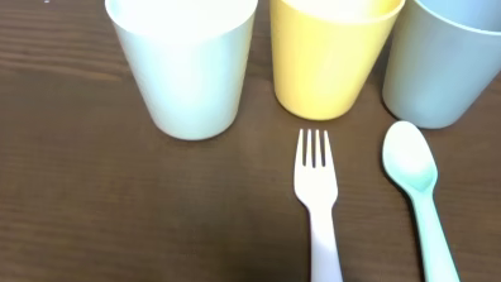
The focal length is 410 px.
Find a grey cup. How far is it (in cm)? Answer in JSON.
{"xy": [473, 13], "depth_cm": 26.3}
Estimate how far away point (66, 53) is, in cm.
30.7
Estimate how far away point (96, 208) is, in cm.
23.3
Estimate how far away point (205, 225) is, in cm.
23.1
